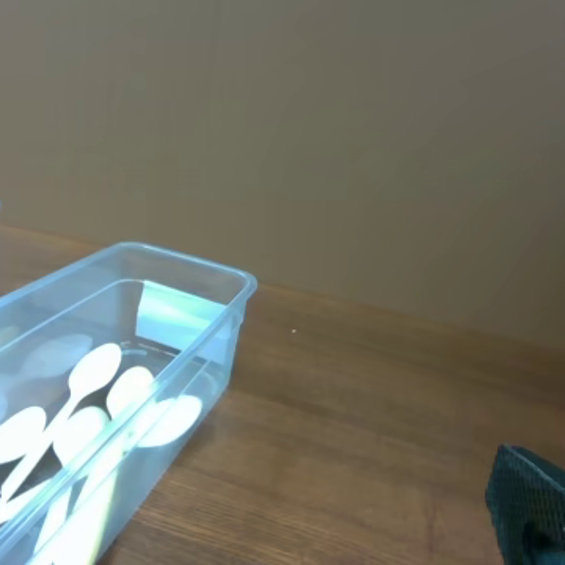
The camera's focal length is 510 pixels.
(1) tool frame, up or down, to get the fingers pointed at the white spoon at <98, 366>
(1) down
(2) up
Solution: 1
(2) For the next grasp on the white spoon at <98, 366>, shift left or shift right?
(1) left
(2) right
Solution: 1
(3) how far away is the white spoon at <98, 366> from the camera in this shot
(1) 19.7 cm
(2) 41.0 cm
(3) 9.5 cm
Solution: 2
